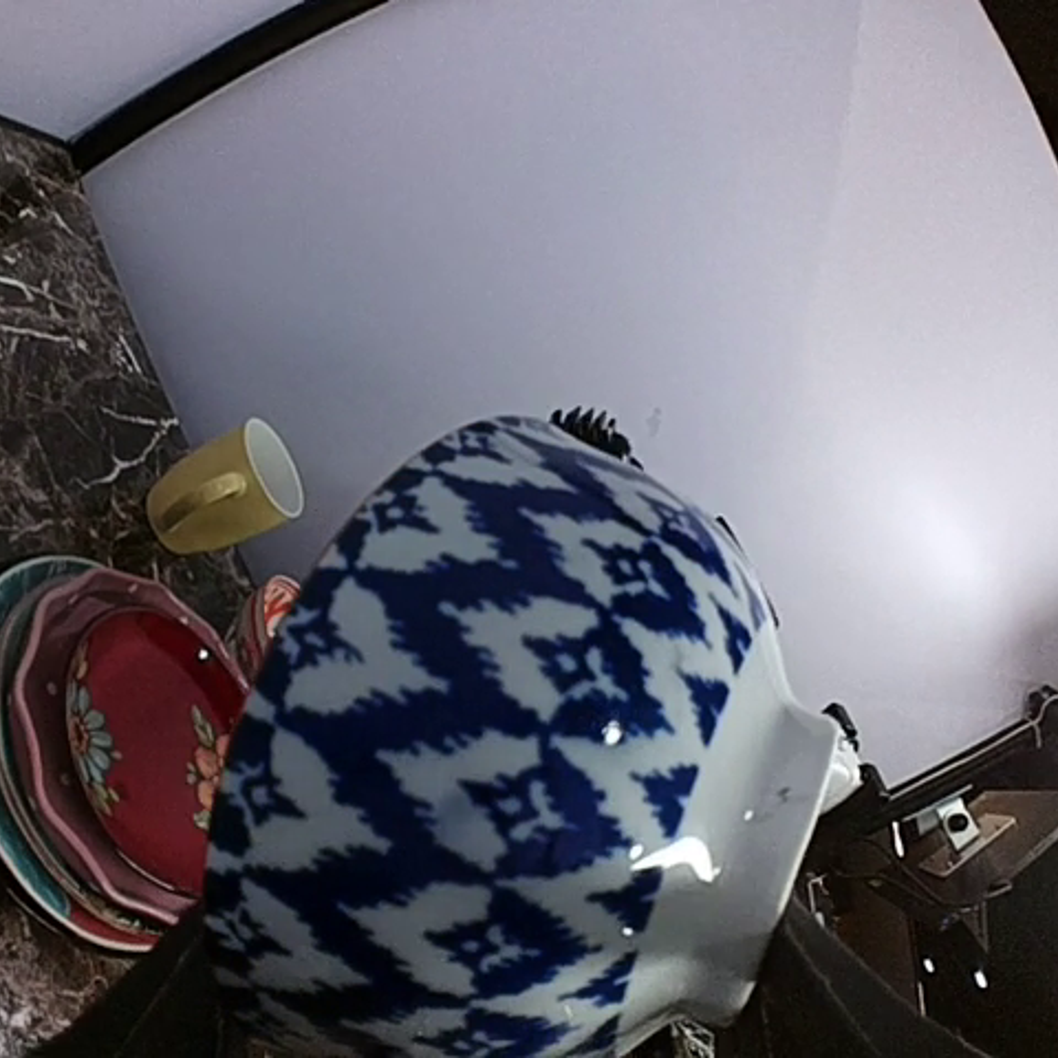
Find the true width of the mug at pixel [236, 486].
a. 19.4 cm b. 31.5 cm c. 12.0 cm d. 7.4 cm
d. 7.4 cm
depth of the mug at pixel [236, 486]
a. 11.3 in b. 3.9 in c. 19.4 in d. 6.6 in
c. 19.4 in
